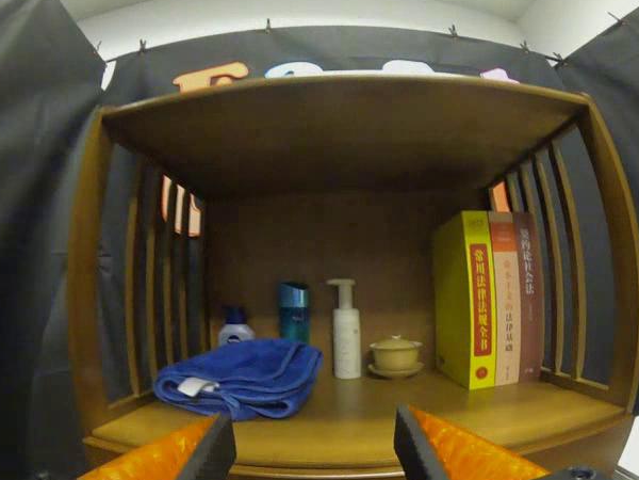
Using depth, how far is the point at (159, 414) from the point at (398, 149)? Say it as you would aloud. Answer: Fifty-eight centimetres
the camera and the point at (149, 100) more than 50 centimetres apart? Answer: No
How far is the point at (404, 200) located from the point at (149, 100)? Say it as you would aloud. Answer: Fifty-seven centimetres
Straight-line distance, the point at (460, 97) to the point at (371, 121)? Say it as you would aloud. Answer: Thirteen centimetres
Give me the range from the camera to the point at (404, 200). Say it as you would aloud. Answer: Seventy-six centimetres
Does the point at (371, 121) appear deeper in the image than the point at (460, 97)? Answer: Yes
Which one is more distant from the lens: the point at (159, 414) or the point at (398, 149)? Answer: The point at (398, 149)
